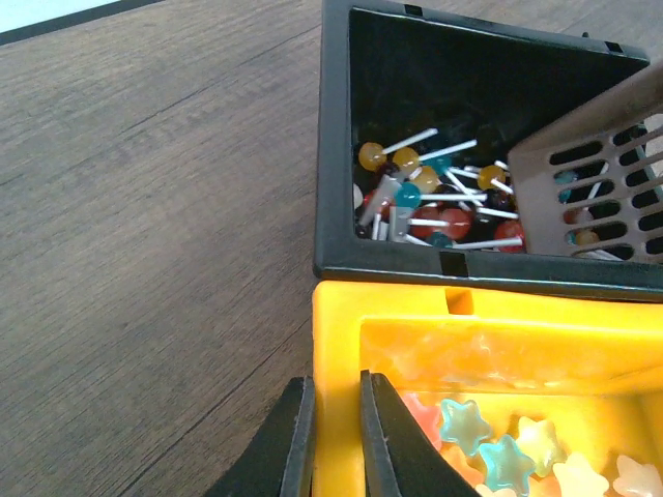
Prompt: From the wrist camera, does the brown slotted scoop show up left or right of the gripper?
Response: right

Prompt: How far away from the fingertips is the orange bin at (576,364) (cm)?
Response: 8.7

Prompt: Describe the move, relative to the hand, that would put the fingertips at the black bin at (399,62). Report lengths in cm.
Response: 2.6 to the right, then 7.2 up, then 11.5 forward

Prompt: The brown slotted scoop: still ahead of the fingertips after they advance 23 cm in the direction they face? Return a boolean.
Response: False

Prompt: In the gripper's camera frame: up or down to point at the brown slotted scoop?
Response: up

